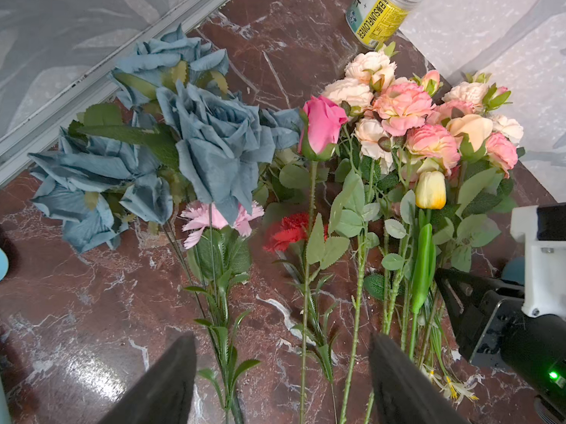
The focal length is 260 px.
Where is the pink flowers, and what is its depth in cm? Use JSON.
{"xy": [418, 133], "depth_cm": 31.4}
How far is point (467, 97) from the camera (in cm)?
40.6
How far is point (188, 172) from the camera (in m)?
0.157
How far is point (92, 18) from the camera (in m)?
0.287
